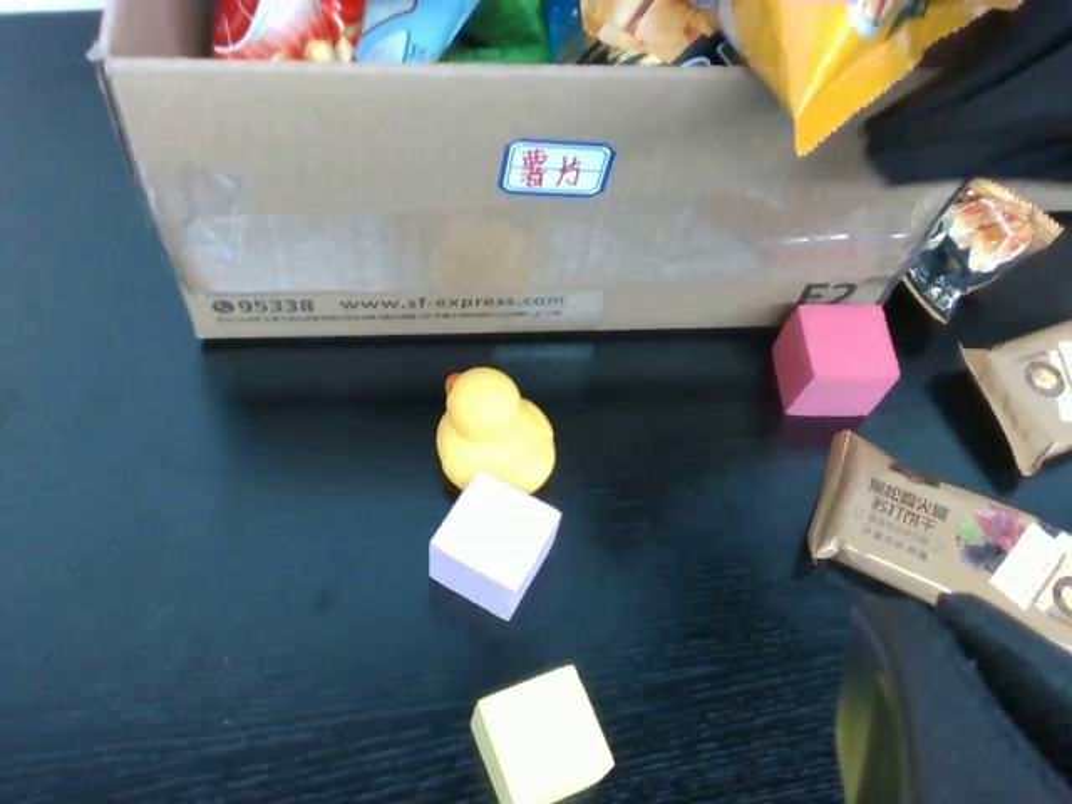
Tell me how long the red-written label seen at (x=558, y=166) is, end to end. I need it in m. 0.040 m.
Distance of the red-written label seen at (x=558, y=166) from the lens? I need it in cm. 36.4 cm from the camera.
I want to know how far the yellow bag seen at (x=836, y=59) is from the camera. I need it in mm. Roughly 293 mm from the viewpoint.
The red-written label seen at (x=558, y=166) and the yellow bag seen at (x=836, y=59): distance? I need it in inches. The distance is about 4.2 in.
